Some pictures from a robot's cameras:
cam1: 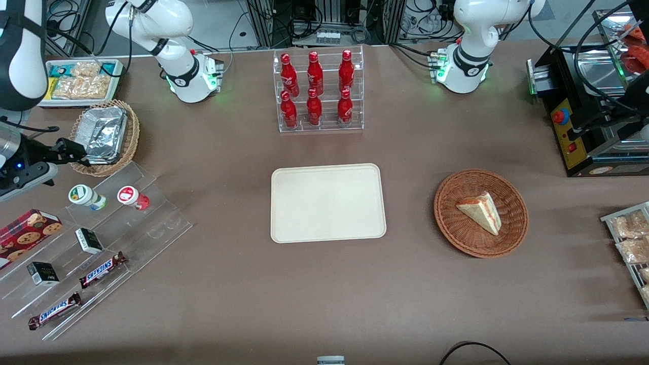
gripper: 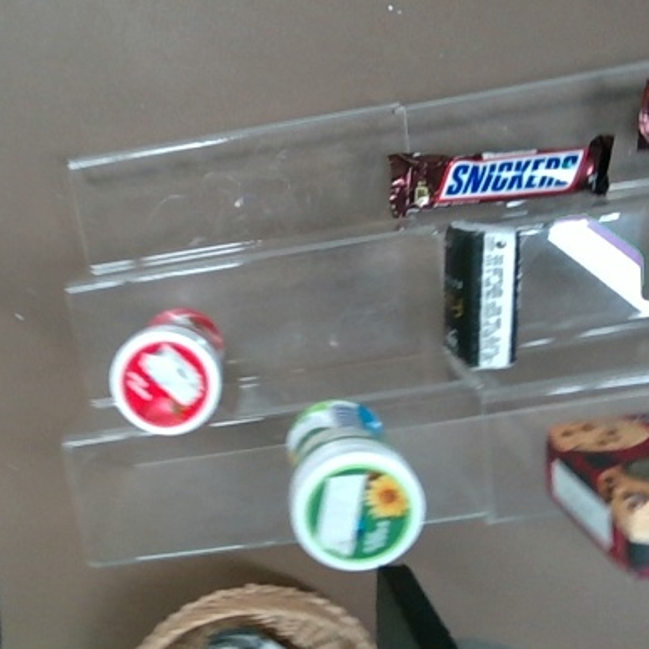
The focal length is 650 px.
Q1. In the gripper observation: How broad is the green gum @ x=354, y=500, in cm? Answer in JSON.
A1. {"value_cm": 5.5}

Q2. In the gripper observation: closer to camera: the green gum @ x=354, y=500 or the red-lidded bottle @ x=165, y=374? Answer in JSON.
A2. {"value": "green gum"}

